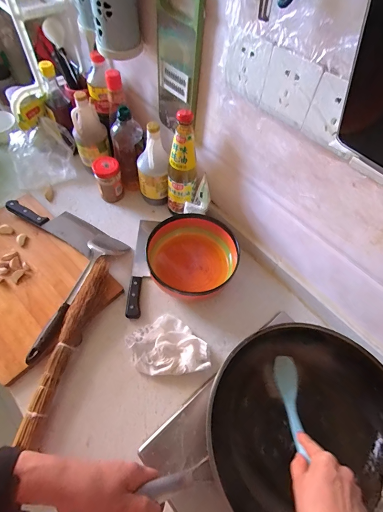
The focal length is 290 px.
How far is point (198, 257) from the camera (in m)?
0.622
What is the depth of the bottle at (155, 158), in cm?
72.0
